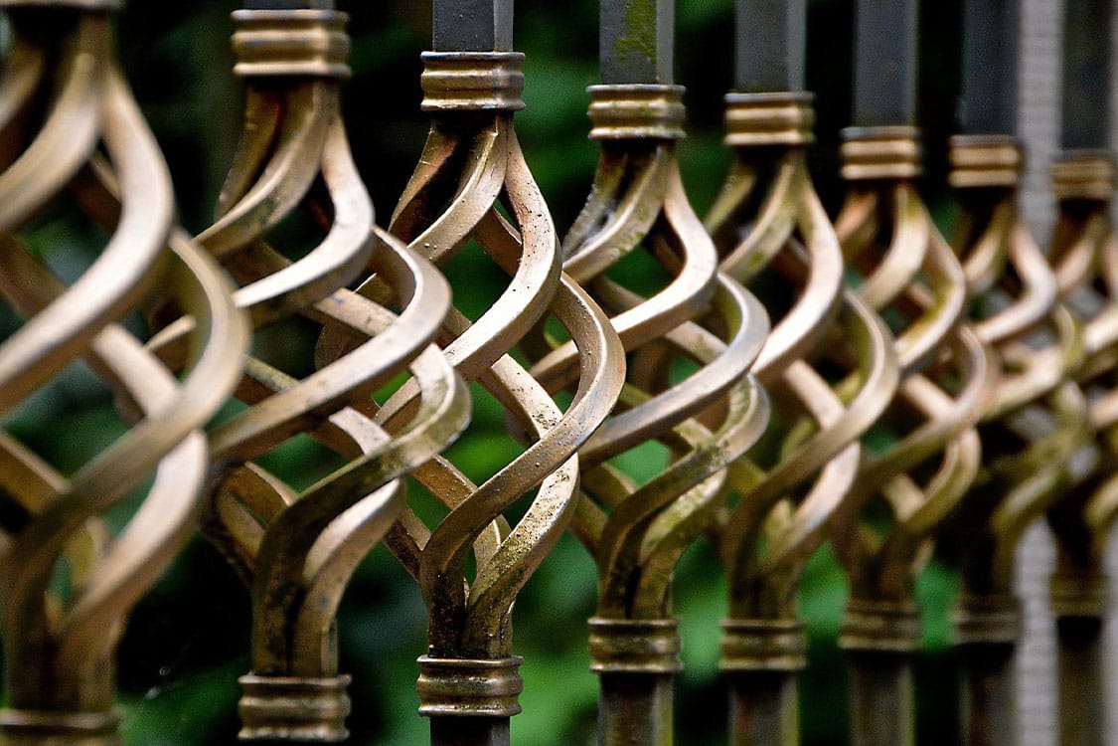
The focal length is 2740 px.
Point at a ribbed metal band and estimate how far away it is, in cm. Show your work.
Pixel: (291, 43)
Edges: (233, 42), (349, 45)
Size in pixels = sqrt((349 - 233)^2 + (45 - 42)^2) = 116 px
Actual size ≈ 2.5 cm
Depth = focal length * actual size / size in pixels = 2740 * 2.5 / 116 = 59.1 cm
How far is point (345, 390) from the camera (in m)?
0.55
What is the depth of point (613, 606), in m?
0.69
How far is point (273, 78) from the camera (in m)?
0.59
